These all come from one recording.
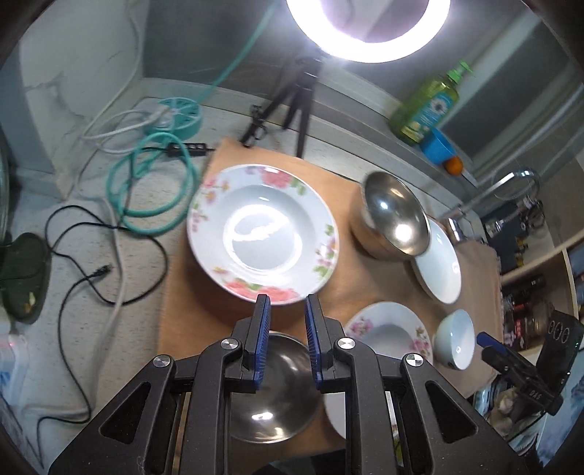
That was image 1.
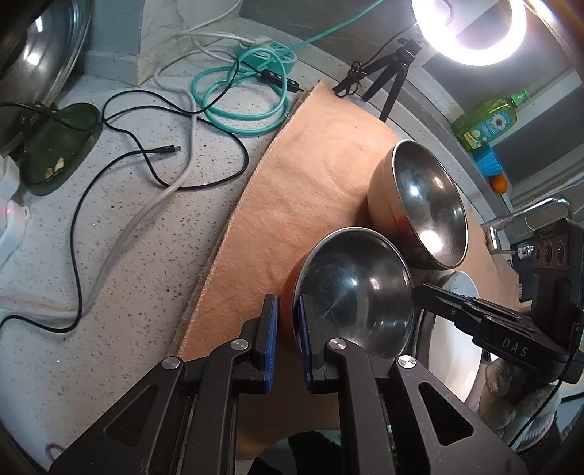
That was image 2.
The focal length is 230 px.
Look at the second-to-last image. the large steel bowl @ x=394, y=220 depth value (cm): 33.9
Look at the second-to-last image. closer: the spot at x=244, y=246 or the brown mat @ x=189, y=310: brown mat @ x=189, y=310
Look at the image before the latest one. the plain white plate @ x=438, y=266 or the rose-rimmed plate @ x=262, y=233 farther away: plain white plate
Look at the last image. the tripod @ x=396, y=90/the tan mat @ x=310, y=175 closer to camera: tan mat
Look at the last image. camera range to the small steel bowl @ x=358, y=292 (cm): 16.7
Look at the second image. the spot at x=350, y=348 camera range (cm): 7.5
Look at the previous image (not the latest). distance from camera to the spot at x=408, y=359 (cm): 6.3
